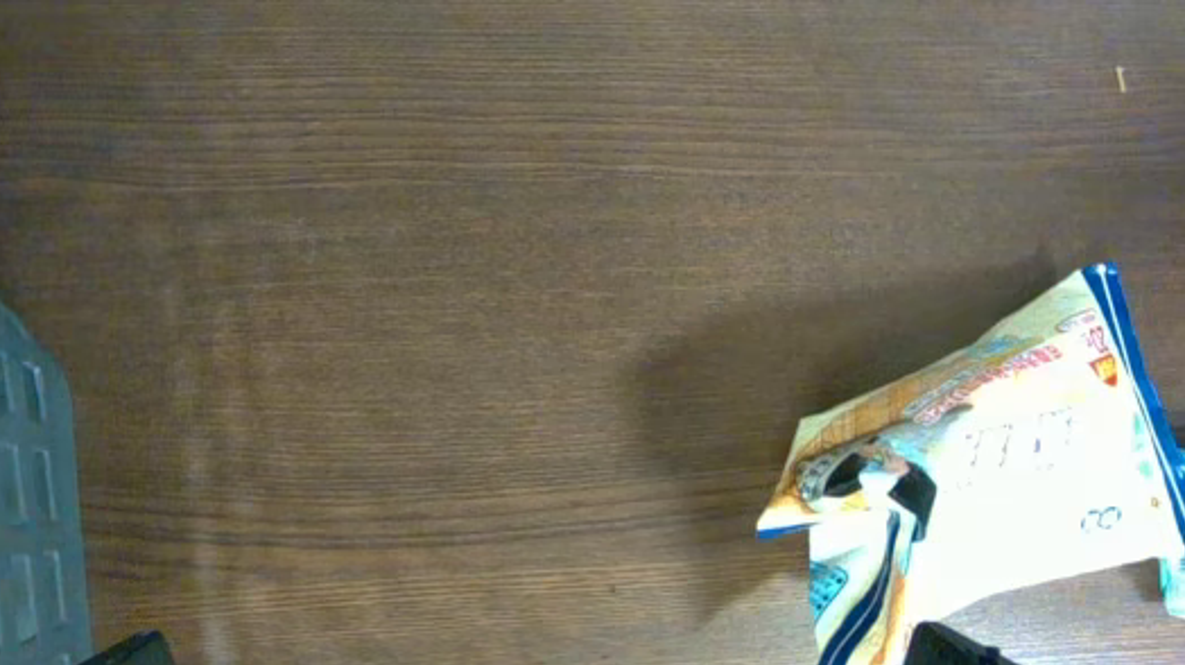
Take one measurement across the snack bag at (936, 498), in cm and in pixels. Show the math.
Actual size ≈ 17.0 cm
Edge pixels: (811, 552), (1161, 404)
Apparent size = √((1161 − 811)² + (552 − 404)²) = 380 px
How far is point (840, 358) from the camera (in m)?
0.34
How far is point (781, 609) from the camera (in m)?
0.33
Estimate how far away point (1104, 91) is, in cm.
37.4
